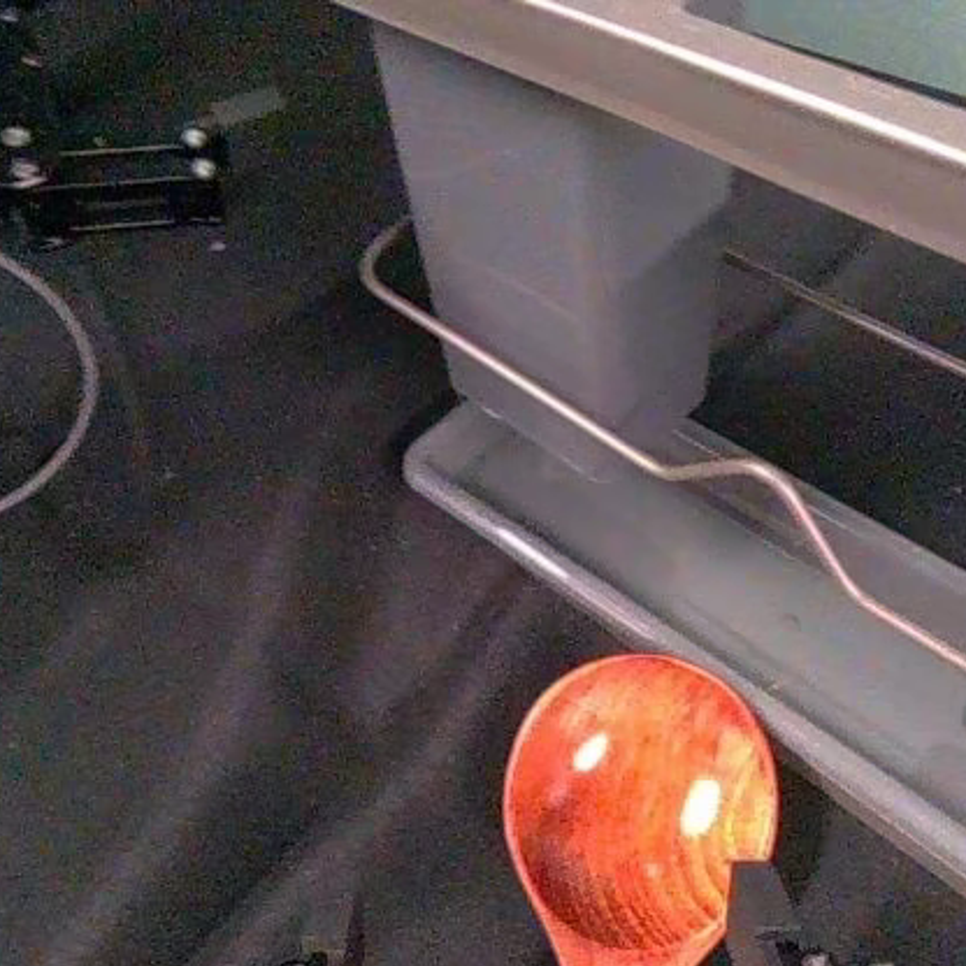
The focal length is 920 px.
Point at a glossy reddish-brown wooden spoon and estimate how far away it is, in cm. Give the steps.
Pixel: (642, 788)
Opposite edges: (531, 896), (775, 821)
Apparent size = sqrt((775 - 531)**2 + (896 - 821)**2) = 255 px
Real size ~ 5.6 cm
Depth = focal length * real size / apparent size = 920 * 5.6 / 255 = 20.2 cm
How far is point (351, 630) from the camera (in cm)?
25.9
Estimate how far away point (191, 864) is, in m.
0.233
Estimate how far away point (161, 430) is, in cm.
30.6
